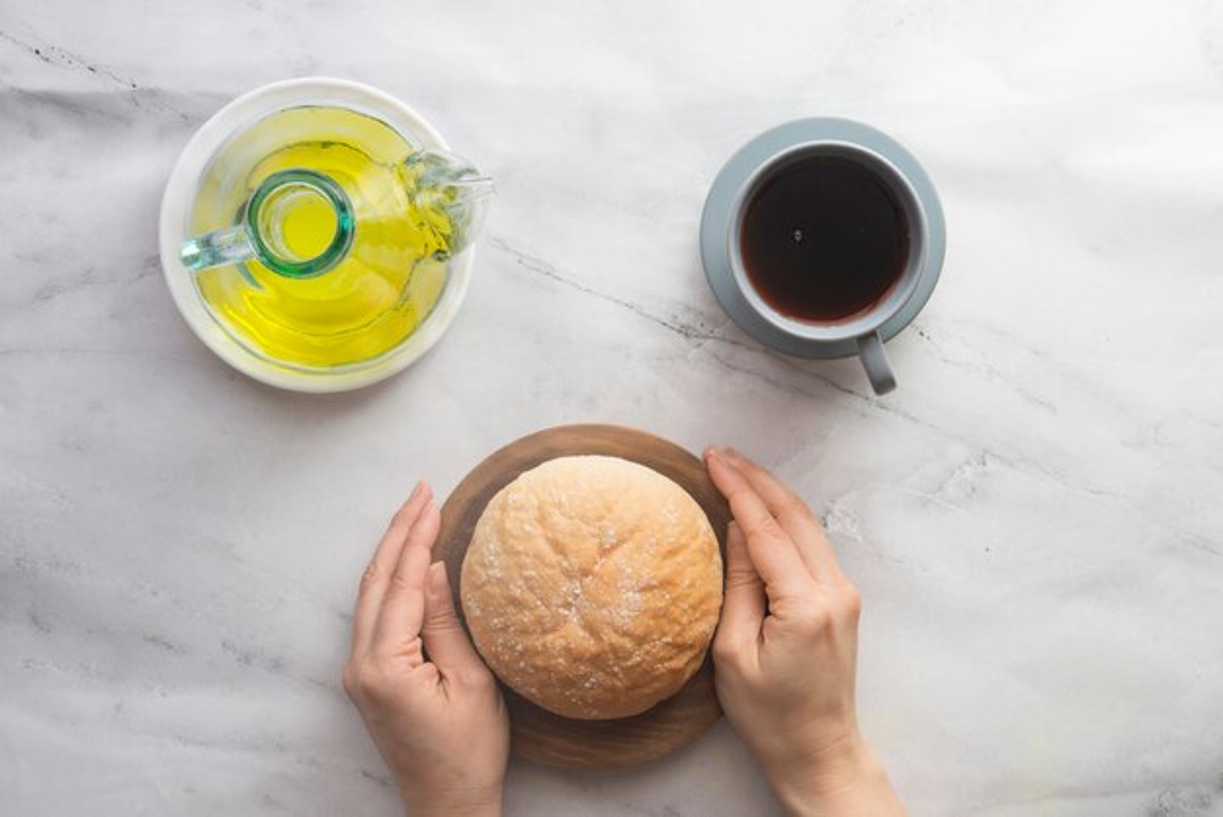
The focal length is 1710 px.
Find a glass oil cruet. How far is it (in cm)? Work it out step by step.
Pixel: (329, 235)
Endpoints: (192, 274), (489, 188)
Size in the image = √((489 - 192)² + (274 - 188)²) = 309 px
True size ≈ 16.2 cm
Distance = focal length · true size / size in the image = 1710 · 16.2 / 309 = 89.7 cm
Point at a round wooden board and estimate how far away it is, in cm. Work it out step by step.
Pixel: (532, 718)
Endpoints: (555, 429), (622, 765)
Size in the image = √((622 - 555)² + (765 - 429)²) = 343 px
True size ≈ 18.9 cm
Distance = focal length · true size / size in the image = 1710 · 18.9 / 343 = 94.2 cm
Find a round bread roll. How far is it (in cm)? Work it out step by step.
Pixel: (592, 587)
Endpoints: (536, 468), (649, 706)
Size in the image = √((649 - 536)² + (706 - 468)²) = 263 px
True size ≈ 13.7 cm
Distance = focal length · true size / size in the image = 1710 · 13.7 / 263 = 89.1 cm
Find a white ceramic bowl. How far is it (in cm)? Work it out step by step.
Pixel: (186, 198)
Endpoints: (256, 88), (335, 389)
Size in the image = √((335 - 256)² + (389 - 88)²) = 311 px
True size ≈ 17.0 cm
Distance = focal length · true size / size in the image = 1710 · 17.0 / 311 = 93.5 cm
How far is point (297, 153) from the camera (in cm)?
90.9
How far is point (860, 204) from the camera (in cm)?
87.9
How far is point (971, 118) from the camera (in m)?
0.953
